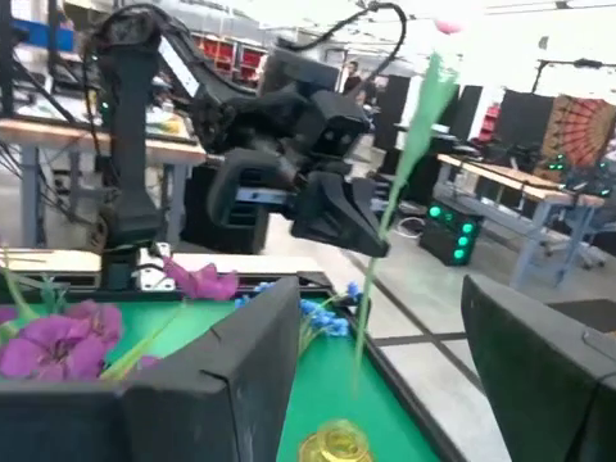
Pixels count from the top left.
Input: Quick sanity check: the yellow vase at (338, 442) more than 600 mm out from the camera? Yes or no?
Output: No
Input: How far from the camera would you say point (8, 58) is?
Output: 1676 mm
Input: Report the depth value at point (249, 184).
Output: 325 mm
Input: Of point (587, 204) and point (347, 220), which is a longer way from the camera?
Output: Point (587, 204)
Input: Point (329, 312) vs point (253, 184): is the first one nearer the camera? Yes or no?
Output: No
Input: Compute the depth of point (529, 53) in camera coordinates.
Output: 4047 mm
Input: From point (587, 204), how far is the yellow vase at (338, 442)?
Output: 3453 mm
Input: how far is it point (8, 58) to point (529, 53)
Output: 4322 mm
